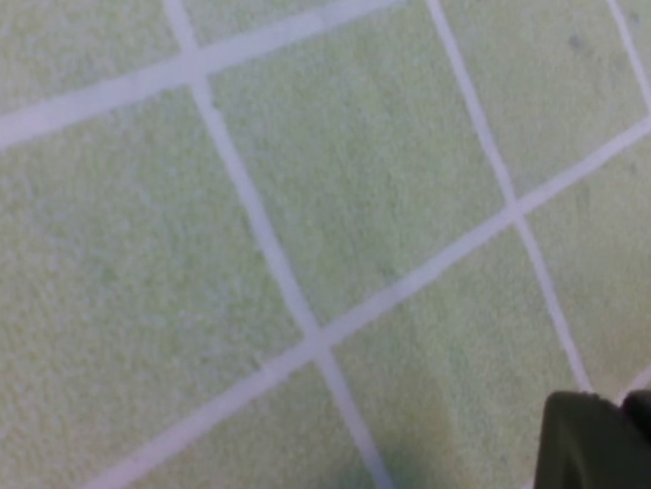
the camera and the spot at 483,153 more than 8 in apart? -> No.
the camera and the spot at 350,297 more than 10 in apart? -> No.
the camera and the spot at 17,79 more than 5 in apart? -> No.
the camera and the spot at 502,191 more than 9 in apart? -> No.
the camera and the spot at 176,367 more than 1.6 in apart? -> Yes.
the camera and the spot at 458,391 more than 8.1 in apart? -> No.
